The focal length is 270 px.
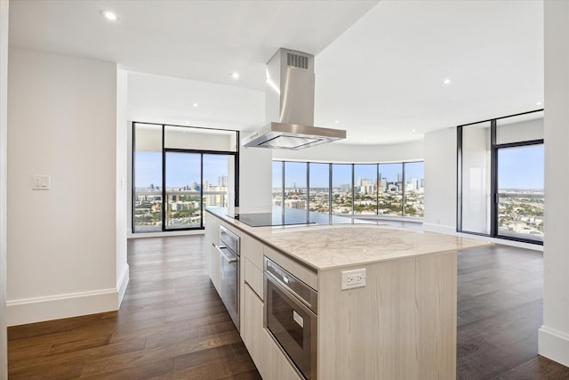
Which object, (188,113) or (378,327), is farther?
(188,113)

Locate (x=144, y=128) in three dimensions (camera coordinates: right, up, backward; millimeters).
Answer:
(-3381, 1481, -6398)

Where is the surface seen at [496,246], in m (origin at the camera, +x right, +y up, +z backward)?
(4.38, -1.16, -5.47)

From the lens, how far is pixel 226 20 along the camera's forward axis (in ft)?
6.70

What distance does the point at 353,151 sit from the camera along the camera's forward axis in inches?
380

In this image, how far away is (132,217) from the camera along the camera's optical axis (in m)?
6.25

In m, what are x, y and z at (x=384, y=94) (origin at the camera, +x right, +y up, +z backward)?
(1.60, 1.52, -4.24)

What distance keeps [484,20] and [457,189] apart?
5.11 meters

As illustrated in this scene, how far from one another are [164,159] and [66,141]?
4074 mm

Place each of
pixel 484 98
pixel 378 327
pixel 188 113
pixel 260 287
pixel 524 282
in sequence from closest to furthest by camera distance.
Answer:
pixel 378 327 < pixel 260 287 < pixel 524 282 < pixel 484 98 < pixel 188 113

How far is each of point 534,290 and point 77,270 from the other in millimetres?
5054

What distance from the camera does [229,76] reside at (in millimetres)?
3158

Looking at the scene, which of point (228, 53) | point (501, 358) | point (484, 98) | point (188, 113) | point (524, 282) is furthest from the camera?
point (188, 113)

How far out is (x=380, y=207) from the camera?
32.7 ft

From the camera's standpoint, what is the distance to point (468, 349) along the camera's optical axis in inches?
80.7

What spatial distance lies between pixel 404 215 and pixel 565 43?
8.22 metres

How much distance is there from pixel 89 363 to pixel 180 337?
61cm

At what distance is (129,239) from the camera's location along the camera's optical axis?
601 centimetres

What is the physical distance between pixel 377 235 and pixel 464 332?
1.42 metres

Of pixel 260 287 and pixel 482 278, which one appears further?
pixel 482 278

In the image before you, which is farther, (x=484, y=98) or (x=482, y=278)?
(x=484, y=98)

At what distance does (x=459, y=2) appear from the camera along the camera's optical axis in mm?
2070

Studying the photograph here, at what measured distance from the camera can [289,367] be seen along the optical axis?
1291mm
